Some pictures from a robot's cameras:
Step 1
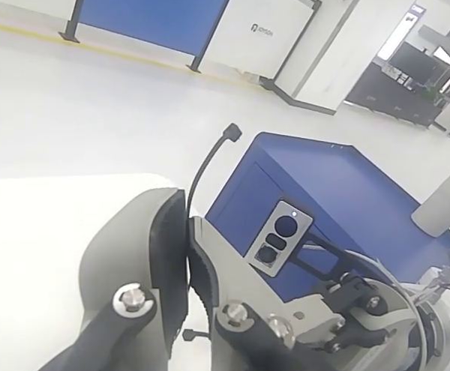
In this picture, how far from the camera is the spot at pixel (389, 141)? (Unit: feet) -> Roughly 17.1 feet
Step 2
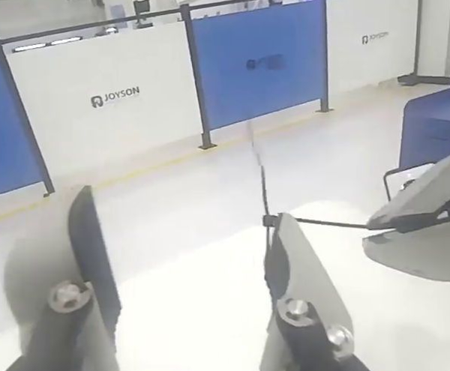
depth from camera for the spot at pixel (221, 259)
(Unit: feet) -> Roughly 1.8 feet
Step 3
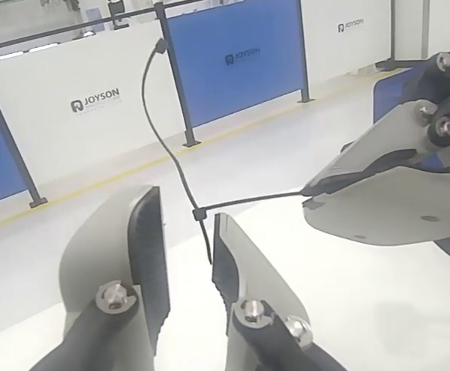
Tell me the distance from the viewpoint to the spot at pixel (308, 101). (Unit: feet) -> Roughly 12.9 feet
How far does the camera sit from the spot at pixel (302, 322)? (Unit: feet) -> Roughly 0.3 feet
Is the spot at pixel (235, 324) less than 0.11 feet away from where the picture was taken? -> No
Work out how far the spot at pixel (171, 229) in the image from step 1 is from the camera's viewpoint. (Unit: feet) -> Roughly 0.4 feet
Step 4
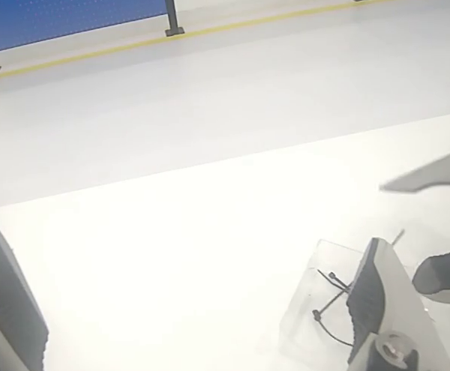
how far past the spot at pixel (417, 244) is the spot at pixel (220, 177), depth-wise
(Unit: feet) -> Roughly 0.3 feet
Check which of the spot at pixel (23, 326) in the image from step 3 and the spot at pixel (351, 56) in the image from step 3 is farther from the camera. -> The spot at pixel (351, 56) in the image from step 3
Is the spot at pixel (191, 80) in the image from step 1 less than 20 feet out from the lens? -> Yes
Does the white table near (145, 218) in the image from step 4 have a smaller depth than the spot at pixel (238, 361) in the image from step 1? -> No
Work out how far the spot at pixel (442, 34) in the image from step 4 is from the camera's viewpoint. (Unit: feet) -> Roughly 7.7 feet
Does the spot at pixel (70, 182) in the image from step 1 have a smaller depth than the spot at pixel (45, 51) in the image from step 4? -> Yes
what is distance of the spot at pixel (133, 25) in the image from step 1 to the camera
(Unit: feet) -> Roughly 10.8 feet
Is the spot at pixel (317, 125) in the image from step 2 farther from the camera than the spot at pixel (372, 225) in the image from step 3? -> Yes
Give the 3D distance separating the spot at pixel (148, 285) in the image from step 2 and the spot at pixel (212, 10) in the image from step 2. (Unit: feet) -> Roughly 11.1 feet
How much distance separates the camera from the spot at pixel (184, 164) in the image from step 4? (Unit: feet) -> Roughly 5.3 feet
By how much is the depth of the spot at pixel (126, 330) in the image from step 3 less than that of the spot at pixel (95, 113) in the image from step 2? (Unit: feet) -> 9.2 feet
